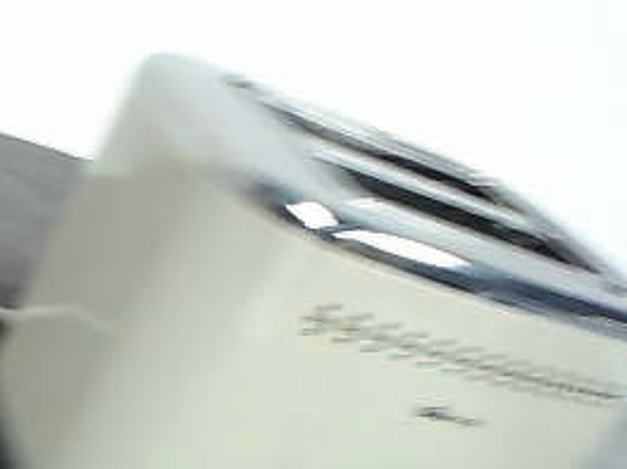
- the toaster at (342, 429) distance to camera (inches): 15.3
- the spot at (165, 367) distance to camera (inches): 14.4
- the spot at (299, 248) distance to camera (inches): 13.7
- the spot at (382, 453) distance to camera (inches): 16.0
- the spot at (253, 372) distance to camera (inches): 14.3
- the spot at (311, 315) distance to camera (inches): 14.1
